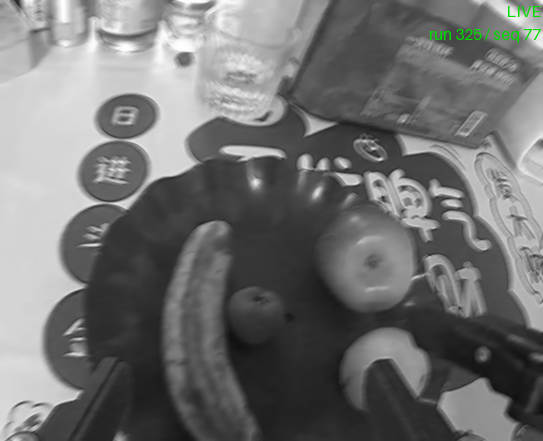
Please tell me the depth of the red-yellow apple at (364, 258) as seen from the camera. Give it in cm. About 23.6 cm.
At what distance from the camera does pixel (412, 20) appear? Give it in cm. About 29.3 cm.
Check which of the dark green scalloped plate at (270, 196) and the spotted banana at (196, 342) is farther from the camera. The dark green scalloped plate.
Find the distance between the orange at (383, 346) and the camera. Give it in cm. About 20.6 cm.
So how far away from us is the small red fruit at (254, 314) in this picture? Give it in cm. About 21.1 cm.
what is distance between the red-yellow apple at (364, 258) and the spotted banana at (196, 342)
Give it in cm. About 11.3 cm.
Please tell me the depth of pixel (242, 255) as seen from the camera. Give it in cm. About 26.3 cm.
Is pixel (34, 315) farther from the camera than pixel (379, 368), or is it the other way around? Pixel (34, 315).
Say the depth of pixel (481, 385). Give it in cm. About 26.7 cm.
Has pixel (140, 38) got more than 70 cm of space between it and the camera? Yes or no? No.
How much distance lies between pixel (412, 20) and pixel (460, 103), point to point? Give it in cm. About 13.5 cm.
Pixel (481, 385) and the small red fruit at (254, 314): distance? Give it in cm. About 20.7 cm.
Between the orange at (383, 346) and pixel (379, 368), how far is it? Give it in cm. About 10.7 cm.
